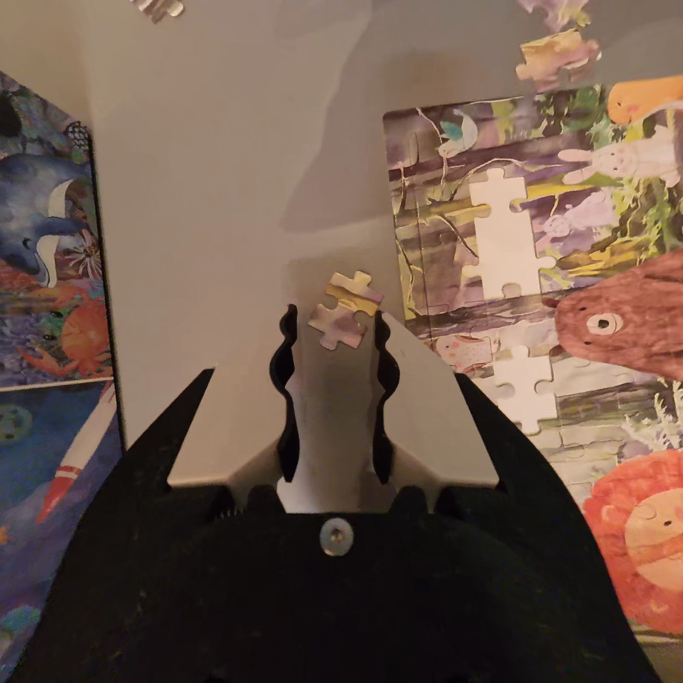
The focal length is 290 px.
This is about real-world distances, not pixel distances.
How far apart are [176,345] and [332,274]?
0.322 ft

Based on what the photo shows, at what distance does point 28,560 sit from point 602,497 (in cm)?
26.8

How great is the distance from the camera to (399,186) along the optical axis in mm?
166

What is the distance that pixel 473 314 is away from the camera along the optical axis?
0.523ft

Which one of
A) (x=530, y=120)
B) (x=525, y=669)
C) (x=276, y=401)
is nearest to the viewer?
(x=525, y=669)

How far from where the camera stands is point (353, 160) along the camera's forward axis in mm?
168

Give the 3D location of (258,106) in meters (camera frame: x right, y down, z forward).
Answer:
(-0.050, -0.141, 0.171)

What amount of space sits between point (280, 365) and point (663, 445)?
203mm

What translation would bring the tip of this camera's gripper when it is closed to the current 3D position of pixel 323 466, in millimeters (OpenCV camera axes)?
(-10, 83, 5)

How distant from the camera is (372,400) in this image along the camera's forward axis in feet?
0.521

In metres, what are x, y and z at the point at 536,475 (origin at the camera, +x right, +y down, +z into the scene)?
(0.044, 0.030, 0.064)

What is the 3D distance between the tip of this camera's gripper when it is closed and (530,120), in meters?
0.157

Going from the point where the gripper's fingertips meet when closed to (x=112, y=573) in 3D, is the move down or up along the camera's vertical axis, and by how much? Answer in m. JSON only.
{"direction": "down", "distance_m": 0.054}

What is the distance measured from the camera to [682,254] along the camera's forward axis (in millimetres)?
157

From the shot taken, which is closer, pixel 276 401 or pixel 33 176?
pixel 276 401

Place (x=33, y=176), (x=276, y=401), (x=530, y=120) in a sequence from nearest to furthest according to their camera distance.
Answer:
(x=276, y=401) → (x=33, y=176) → (x=530, y=120)

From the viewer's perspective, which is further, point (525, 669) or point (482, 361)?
point (482, 361)

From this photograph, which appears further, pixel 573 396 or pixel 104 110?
pixel 104 110

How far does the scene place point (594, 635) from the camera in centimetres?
4.1

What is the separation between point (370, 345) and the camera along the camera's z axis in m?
0.161

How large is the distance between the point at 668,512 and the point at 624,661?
6.86 inches

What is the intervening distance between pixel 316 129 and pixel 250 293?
0.343ft

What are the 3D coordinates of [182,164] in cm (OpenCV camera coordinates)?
(-9.5, -10.6, 17.1)

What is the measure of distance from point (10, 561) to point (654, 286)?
1.071 ft

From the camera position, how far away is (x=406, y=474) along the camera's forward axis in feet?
0.231

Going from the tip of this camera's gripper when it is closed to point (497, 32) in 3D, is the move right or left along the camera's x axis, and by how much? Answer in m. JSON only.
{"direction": "right", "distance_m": 0.092}

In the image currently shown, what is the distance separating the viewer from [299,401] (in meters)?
0.160
